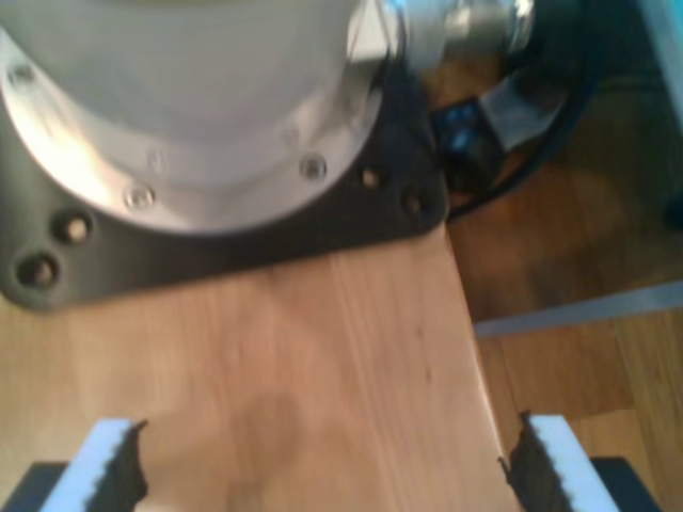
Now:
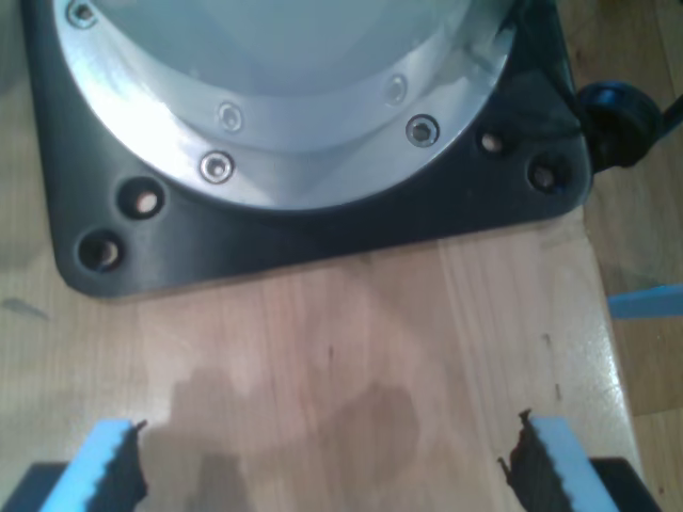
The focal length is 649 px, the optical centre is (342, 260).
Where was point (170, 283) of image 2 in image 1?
[99, 296]
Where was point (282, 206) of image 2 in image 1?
[198, 229]
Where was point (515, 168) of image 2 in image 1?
[389, 194]
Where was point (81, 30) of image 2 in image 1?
[22, 87]
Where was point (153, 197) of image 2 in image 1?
[83, 225]
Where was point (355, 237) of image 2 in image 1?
[259, 250]
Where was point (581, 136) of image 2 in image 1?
[441, 172]
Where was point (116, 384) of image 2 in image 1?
[50, 386]
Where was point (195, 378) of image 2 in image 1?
[121, 377]
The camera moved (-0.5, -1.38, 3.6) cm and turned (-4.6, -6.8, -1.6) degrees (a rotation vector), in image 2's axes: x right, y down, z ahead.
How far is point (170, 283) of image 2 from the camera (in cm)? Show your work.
Match in image 1: (99, 296)
Lens distortion: small
With the camera's turn undone = (99, 296) rotated by (4.6, 6.8, 1.6) degrees = (183, 238)
Shift in y = 238 - 283 = -45 px
Pixels from centre = 238 - 260 = -22 px
Depth = (focal length * move down - pixels from centre * move ahead) / shift = (649 * (-1.38) - (-22) * 3.6) / (-45) = (-895.62 - (-79.2)) / (-45) = -816.42 / (-45) = 18.1 cm
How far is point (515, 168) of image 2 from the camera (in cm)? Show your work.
Match in image 1: (389, 194)
Lens distortion: small
With the camera's turn undone = (389, 194) rotated by (4.6, 6.8, 1.6) degrees = (471, 142)
Shift in x = 471 - 515 = -44 px
Pixels from centre = 471 - 342 = 129 px
Depth = (focal length * move right - pixels from centre * move ahead) / shift = (649 * (-0.5) - 129 * 3.6) / (-44) = (-324.5 - 464.4) / (-44) = -788.9 / (-44) = 17.9 cm
